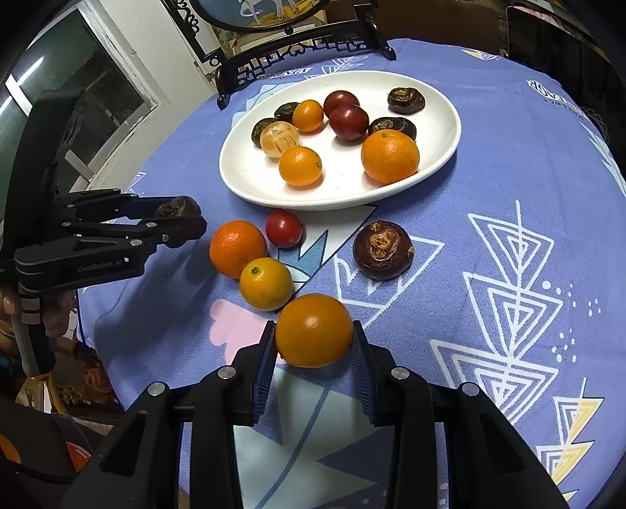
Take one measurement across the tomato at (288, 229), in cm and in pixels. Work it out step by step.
Physical size ~ 2.8 cm
Opposite edges: (265, 229), (302, 229)
Apparent size = 302 - 265 = 37 px
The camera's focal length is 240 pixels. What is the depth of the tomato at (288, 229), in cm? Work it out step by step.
Depth = focal length * physical size / apparent size = 240 * 2.8 / 37 = 18.2 cm
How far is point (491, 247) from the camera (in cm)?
14.2
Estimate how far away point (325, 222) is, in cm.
19.4
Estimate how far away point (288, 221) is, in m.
0.18
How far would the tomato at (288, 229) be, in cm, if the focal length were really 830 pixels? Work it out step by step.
Depth = focal length * physical size / apparent size = 830 * 2.8 / 37 = 62.8 cm
